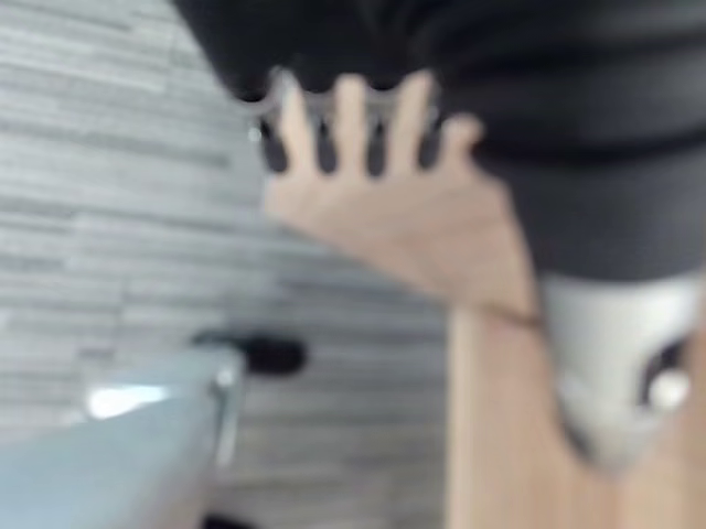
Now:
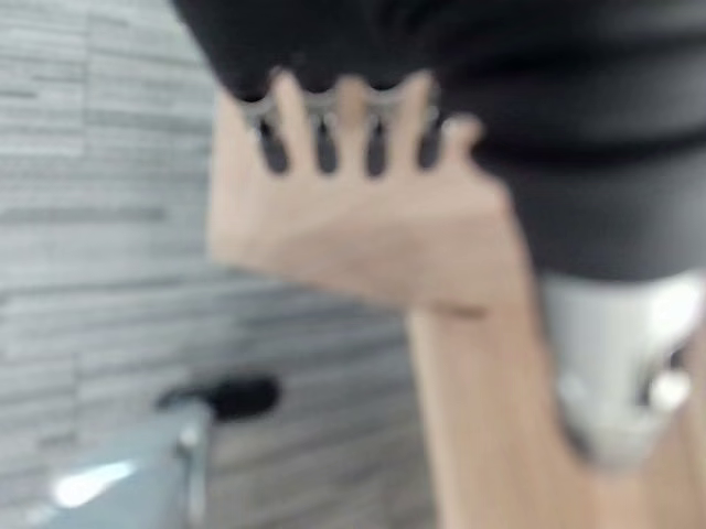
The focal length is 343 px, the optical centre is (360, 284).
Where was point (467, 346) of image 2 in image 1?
[509, 352]
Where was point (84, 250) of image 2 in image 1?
[151, 183]
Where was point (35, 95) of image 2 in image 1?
[131, 29]
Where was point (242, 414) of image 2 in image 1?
[267, 371]
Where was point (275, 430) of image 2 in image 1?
[296, 393]
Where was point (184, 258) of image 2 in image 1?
[241, 208]
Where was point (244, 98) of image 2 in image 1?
on the gripper
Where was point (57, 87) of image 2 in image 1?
[153, 24]
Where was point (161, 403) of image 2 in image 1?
[196, 342]
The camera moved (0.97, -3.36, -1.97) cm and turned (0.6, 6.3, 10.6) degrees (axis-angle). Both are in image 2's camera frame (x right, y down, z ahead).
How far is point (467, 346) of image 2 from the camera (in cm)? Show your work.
Match in image 1: (509, 352)
Lens distortion: small
Corrected for the turn = (509, 352) rotated by (-0.6, -6.3, -10.6) degrees = (476, 329)
Disparity in y = 329 - 346 = -17 px
Pixels from centre = 329 - 284 = 45 px
Depth = (focal length · move down - pixels from centre · move ahead) / disparity = (343 · (-3.36) - 45 · (-1.97)) / (-17) = (-1152.48 - (-88.65)) / (-17) = -1063.83 / (-17) = 62.6 cm
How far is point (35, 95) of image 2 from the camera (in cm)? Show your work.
Match in image 1: (131, 29)
Lens distortion: small
Corrected for the turn = (131, 29) rotated by (-0.6, -6.3, -10.6) degrees = (26, 65)
Disparity in y = 65 - 95 = -30 px
Pixels from centre = 65 - 284 = -219 px
Depth = (focal length · move down - pixels from centre · move ahead) / disparity = (343 · (-3.36) - (-219) · (-1.97)) / (-30) = (-1152.48 - 431.43) / (-30) = -1583.91 / (-30) = 52.8 cm
